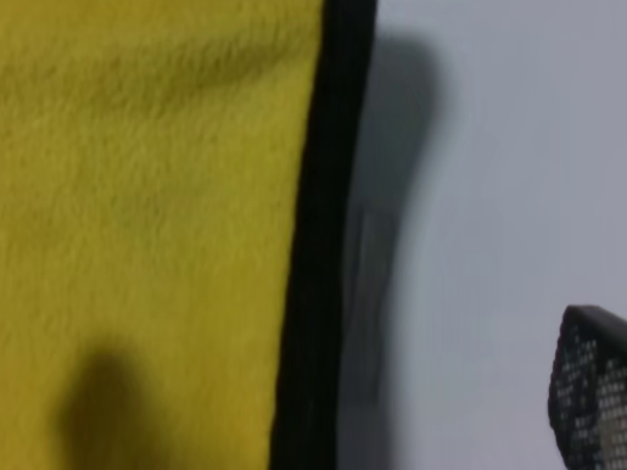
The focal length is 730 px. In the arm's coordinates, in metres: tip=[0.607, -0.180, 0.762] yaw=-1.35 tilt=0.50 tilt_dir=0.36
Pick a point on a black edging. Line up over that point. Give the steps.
Black edging: at (303, 445)
Spot straight below the gripper: (267, 358)
Gap right in the image ≈ 0.007 m
Gap up in the image ≈ -0.015 m
Image right, in the arm's axes = (cos(yaw), sin(yaw)) = (cos(-1.35), sin(-1.35)) = (0.219, -0.976)
Image up, in the arm's axes = (-sin(yaw), cos(yaw)) = (0.976, 0.219)
Move = gap right · image right + gap up · image up = 0.007 · (0.219, -0.976) + (-0.015) · (0.976, 0.219) = (-0.013, -0.010) m
Goal = tip + move = (0.607, -0.180) + (-0.013, -0.010) = (0.594, -0.190) m
Distance to move = √((-0.013)² + (-0.010)²) = 0.016 m
Lined up already (within 0.02 m)? 0.016 < 0.02, so yes
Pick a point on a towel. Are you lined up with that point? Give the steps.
Towel: at (100, 154)
Spot straight below the gripper: (267, 358)
Gap right in the image ≈ -0.032 m
Gap up in the image ≈ 0.039 m
Image right, in the arm's axes = (cos(yaw), sin(yaw)) = (cos(-1.35), sin(-1.35)) = (0.219, -0.976)
Image up, in the arm's axes = (-sin(yaw), cos(yaw)) = (0.976, 0.219)
Move = gap right · image right + gap up · image up = -0.032 · (0.219, -0.976) + 0.039 · (0.976, 0.219) = (0.031, 0.040) m
Goal = tip + move = (0.607, -0.180) + (0.031, 0.040) = (0.638, -0.140) m
Distance to move = √(0.031² + 0.040²) = 0.051 m
Lined up (within 0.02 m)? 0.051 ≥ 0.02, so no
